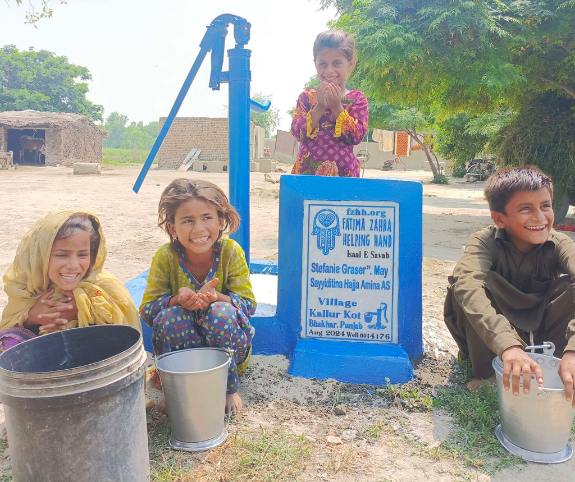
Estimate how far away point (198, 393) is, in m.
1.684
